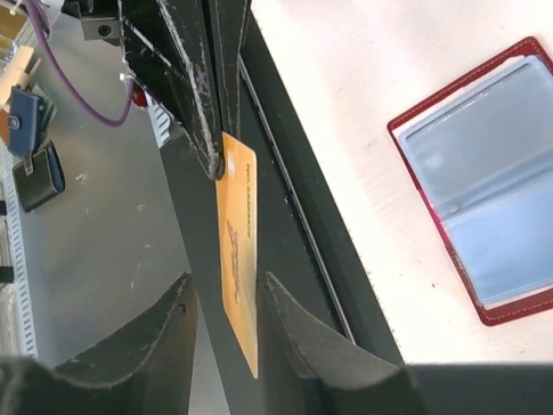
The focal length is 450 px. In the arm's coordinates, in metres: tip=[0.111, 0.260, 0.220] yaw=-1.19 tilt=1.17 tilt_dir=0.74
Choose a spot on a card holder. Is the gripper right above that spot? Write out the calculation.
Card holder: pixel (496, 148)
Where the gripper would land: (423, 289)
Gap right in the image ~ 0.053 m
Gap up in the image ~ 0.087 m
Image right, in the arm's axes = (cos(yaw), sin(yaw)) = (cos(-1.19), sin(-1.19)) = (0.372, -0.928)
Image up, in the arm's axes = (-sin(yaw), cos(yaw)) = (0.928, 0.372)
Move = gap right * image right + gap up * image up = 0.053 * (0.372, -0.928) + 0.087 * (0.928, 0.372) = (0.100, -0.017) m
Target = tip + move = (0.111, 0.260) + (0.100, -0.017) = (0.211, 0.243) m
Distance to move = sqrt(0.100**2 + (-0.017)**2) = 0.101 m
Lined up (within 0.02 m)? 0.101 >= 0.02, so no
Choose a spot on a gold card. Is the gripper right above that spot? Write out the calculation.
Gold card: pixel (237, 184)
Where the gripper would land: (423, 289)
Gap right in the image ~ 0.001 m
Gap up in the image ~ 0.034 m
Image right, in the arm's axes = (cos(yaw), sin(yaw)) = (cos(-1.19), sin(-1.19)) = (0.372, -0.928)
Image up, in the arm's axes = (-sin(yaw), cos(yaw)) = (0.928, 0.372)
Move = gap right * image right + gap up * image up = 0.001 * (0.372, -0.928) + 0.034 * (0.928, 0.372) = (0.032, 0.012) m
Target = tip + move = (0.111, 0.260) + (0.032, 0.012) = (0.143, 0.272) m
Distance to move = sqrt(0.032**2 + 0.012**2) = 0.034 m
Lined up (within 0.02 m)? 0.034 >= 0.02, so no
